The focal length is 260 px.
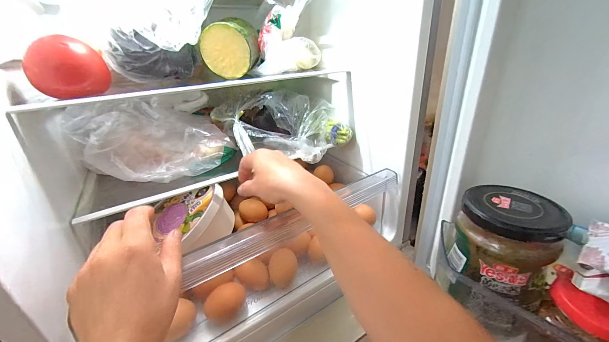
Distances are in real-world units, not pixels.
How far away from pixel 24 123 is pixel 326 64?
430 millimetres

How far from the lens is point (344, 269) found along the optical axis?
0.820 feet

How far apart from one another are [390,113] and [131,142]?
411 mm

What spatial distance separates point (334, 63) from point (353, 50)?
0.046 meters

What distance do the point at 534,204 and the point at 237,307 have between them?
35.7 centimetres

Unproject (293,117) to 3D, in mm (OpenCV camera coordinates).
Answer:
(-19, -92, 446)

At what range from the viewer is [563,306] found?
0.685ft

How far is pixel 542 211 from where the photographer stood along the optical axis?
9.22 inches

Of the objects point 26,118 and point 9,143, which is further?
point 26,118

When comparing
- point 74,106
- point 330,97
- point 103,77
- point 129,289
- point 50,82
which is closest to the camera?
point 129,289

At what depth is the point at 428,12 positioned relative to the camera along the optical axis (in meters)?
0.338

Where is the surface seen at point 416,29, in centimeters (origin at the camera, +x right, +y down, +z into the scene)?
(15.2, -19.3, 34.7)

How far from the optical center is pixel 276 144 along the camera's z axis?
0.472 meters

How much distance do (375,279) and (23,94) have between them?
44.2 centimetres

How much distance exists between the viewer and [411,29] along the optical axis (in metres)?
0.353

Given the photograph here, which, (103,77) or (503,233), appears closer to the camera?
(503,233)

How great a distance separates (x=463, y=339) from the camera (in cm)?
19.7

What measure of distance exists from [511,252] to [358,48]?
1.158 ft

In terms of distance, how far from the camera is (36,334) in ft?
0.691

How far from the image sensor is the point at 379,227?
488 millimetres

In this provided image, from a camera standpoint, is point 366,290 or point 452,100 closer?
point 366,290

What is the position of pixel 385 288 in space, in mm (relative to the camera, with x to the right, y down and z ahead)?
(72, 105, 229)

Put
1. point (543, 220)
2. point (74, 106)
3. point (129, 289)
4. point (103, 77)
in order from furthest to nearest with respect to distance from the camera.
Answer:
point (74, 106)
point (103, 77)
point (543, 220)
point (129, 289)
